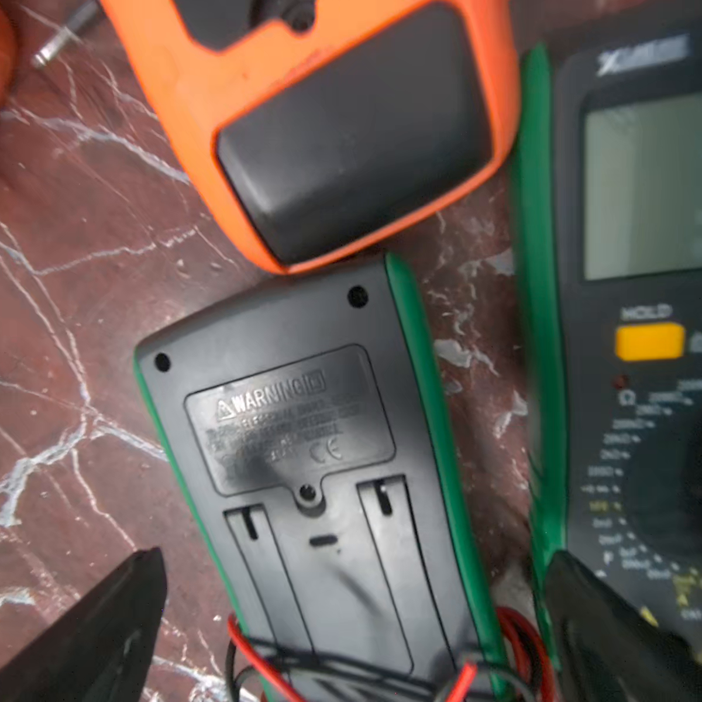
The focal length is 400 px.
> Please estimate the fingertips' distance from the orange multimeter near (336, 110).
That's about 3.8 inches.
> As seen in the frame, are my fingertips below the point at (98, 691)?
No.
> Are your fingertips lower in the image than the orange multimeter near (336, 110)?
Yes.
